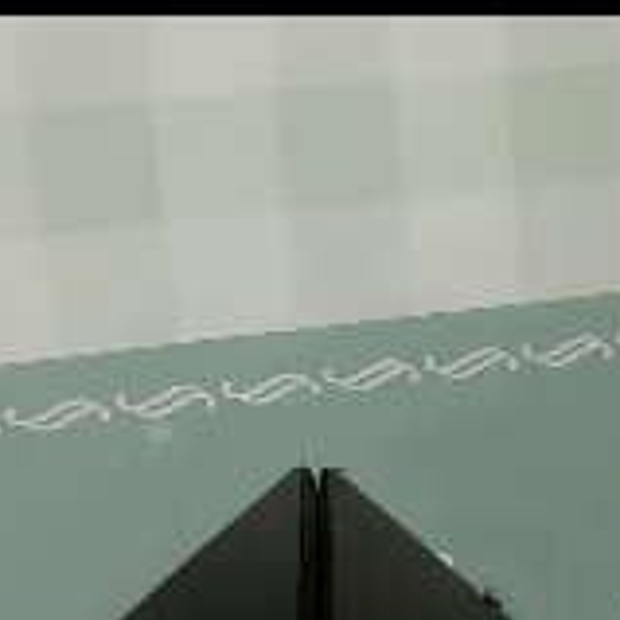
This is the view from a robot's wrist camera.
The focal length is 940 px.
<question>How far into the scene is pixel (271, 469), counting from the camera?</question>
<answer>0.317 m</answer>
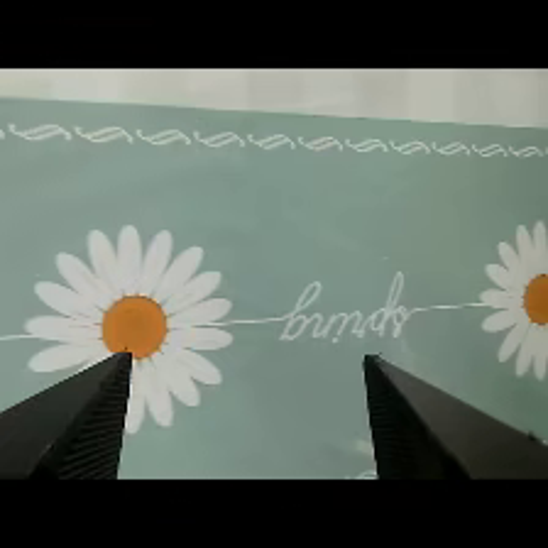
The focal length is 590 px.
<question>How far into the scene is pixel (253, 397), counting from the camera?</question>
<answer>0.365 m</answer>
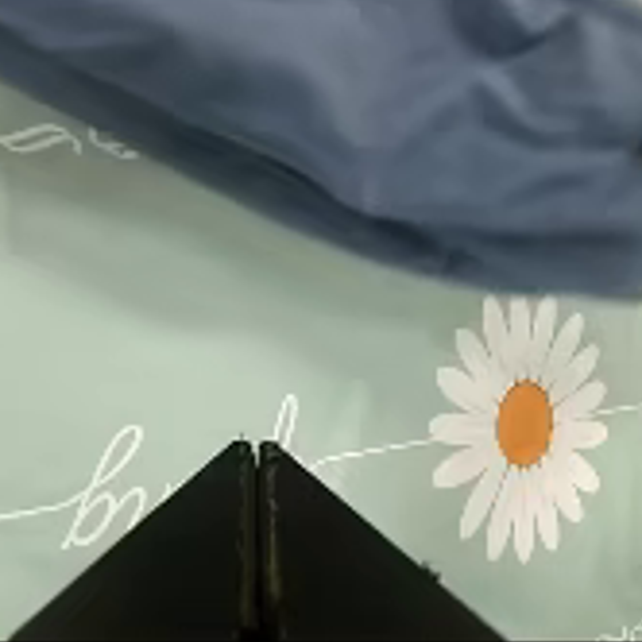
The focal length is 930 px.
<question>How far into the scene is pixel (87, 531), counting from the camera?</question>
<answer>0.289 m</answer>
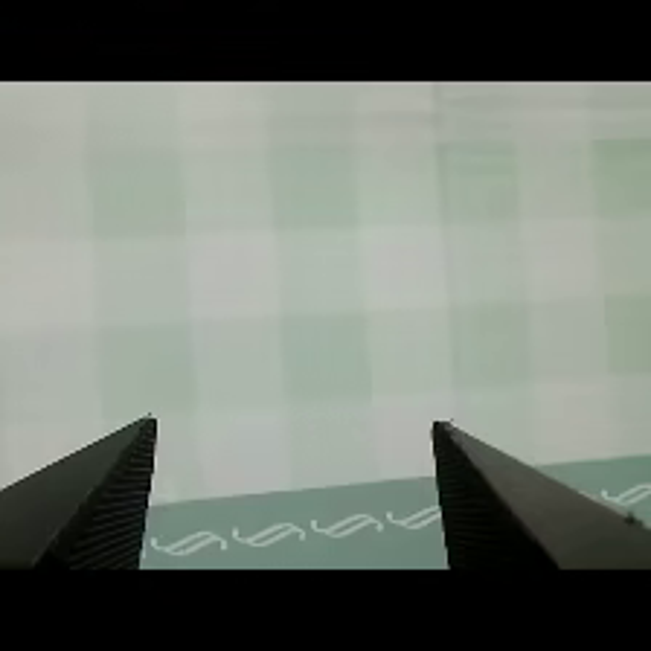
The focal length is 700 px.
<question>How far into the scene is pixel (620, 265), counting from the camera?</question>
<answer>0.338 m</answer>
